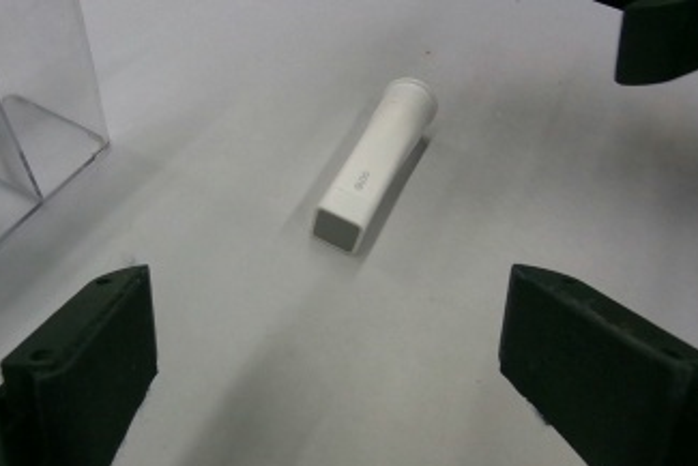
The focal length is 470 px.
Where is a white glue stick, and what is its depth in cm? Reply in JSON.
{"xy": [406, 108], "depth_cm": 20.3}
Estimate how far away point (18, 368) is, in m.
0.061
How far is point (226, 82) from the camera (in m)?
0.236
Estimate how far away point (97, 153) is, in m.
0.196
